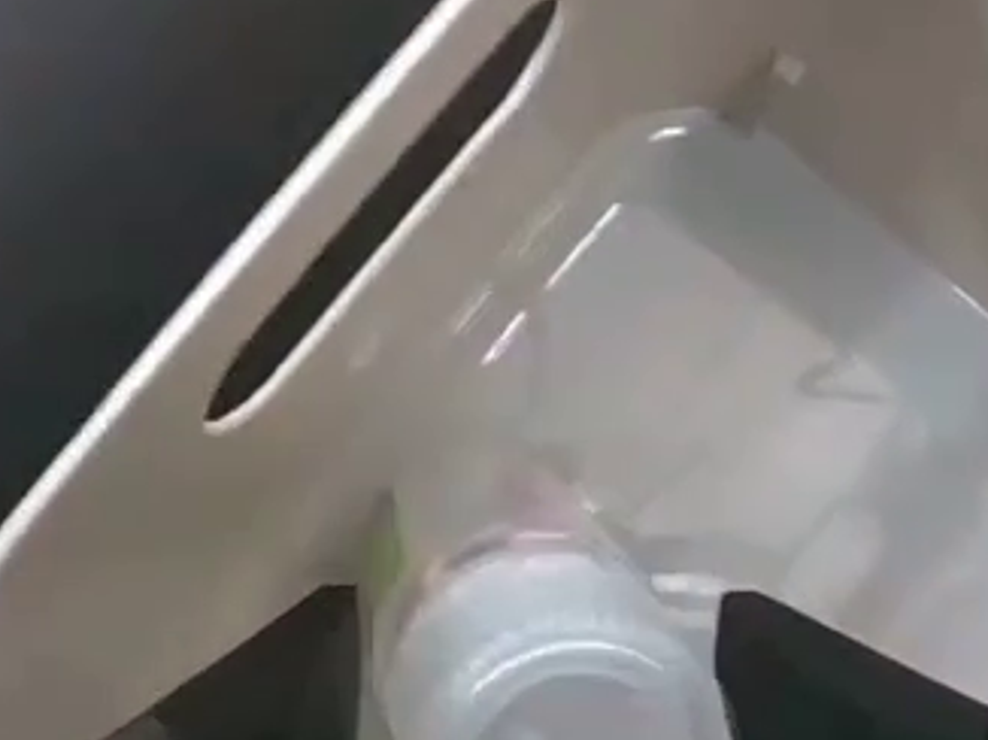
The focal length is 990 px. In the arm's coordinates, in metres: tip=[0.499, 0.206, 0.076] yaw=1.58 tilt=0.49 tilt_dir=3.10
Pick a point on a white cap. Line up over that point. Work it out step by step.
White cap: pixel (534, 729)
Going straight down, the gripper lands at: (544, 628)
Gap right in the picture ~ -0.002 m
Gap up in the picture ~ -0.010 m
Picture right, in the arm's axes = (cos(yaw), sin(yaw)) = (cos(1.58), sin(1.58)) = (-0.009, 1.000)
Picture up, in the arm's axes = (-sin(yaw), cos(yaw)) = (-1.000, -0.009)
Move = gap right * picture right + gap up * picture up = -0.002 * (-0.009, 1.000) + (-0.010) * (-1.000, -0.009) = (0.010, -0.002) m
Goal = tip + move = (0.499, 0.206) + (0.010, -0.002) = (0.509, 0.204) m
Length of the move = sqrt(0.010**2 + (-0.002)**2) = 0.010 m
Lined up already (within 0.02 m)? 0.010 < 0.02, so yes
